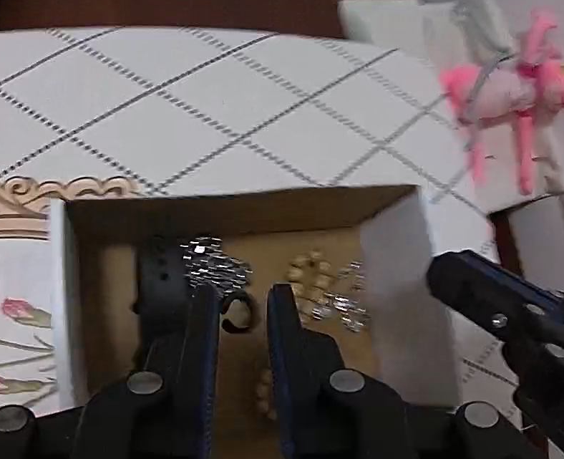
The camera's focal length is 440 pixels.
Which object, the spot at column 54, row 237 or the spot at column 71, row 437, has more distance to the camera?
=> The spot at column 54, row 237.
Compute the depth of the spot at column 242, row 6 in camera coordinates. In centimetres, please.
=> 86.5 cm.
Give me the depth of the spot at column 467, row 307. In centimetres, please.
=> 15.4 cm.
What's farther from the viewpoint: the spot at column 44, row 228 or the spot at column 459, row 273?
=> The spot at column 44, row 228.
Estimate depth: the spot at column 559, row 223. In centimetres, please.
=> 73.1 cm.
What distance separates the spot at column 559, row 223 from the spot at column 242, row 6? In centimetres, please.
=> 79.7 cm.
